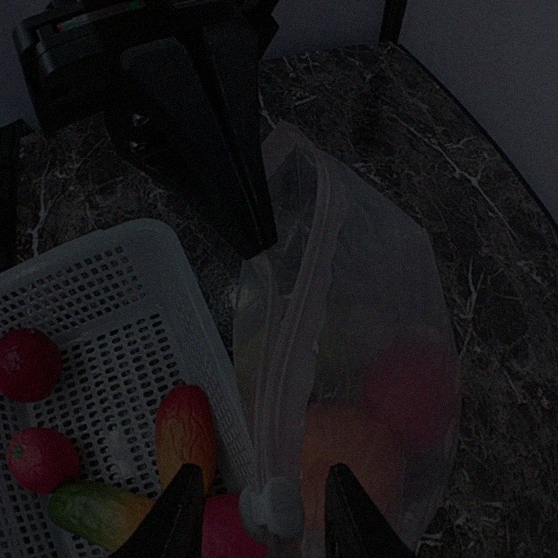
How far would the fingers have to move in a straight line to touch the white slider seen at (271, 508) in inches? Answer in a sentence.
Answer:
The distance separating the white slider seen at (271, 508) from the fingertips is 0.5 inches.
